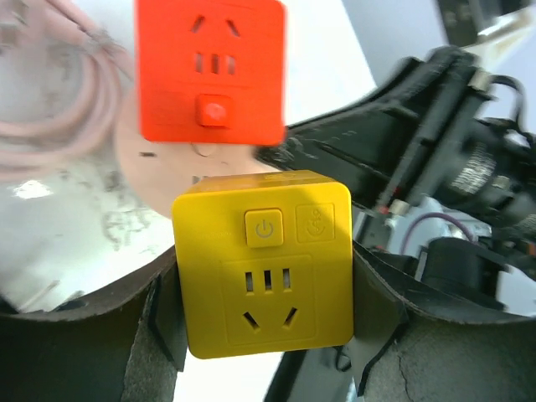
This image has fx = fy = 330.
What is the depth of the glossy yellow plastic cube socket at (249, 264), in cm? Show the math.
Actual size: about 5.7 cm
Opposite edges: (179, 270), (352, 256)
Size in the image = sqrt((352 - 179)^2 + (270 - 256)^2) = 174 px
Distance from the camera = focal length * actual size / size in the image = 330 * 5.7 / 174 = 10.8 cm
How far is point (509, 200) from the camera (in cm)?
20.6
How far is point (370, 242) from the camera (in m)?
0.443
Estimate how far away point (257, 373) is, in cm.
29.6
